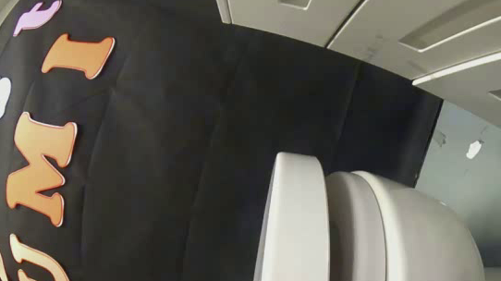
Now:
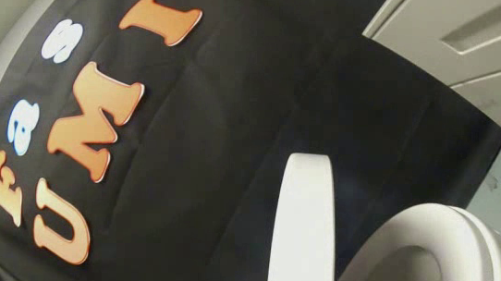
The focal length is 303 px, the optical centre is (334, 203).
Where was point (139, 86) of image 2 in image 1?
[71, 125]
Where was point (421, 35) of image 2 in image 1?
[262, 4]
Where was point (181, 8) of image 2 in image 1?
[94, 40]
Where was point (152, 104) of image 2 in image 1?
[87, 140]
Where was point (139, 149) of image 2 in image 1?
[86, 185]
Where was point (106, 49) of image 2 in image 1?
[35, 96]
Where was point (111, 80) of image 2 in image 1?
[45, 126]
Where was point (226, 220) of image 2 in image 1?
[184, 234]
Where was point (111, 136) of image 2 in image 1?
[59, 179]
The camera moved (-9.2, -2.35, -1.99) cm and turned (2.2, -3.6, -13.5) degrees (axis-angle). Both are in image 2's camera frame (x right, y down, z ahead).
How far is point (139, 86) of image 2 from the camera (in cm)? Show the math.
Same point in image 1: (71, 125)
Lens distortion: too large to triangulate
Estimated depth ≈ 78.9 cm
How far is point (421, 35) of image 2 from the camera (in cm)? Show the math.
Same point in image 1: (262, 4)
Lens distortion: too large to triangulate
Estimated depth ≈ 25.9 cm
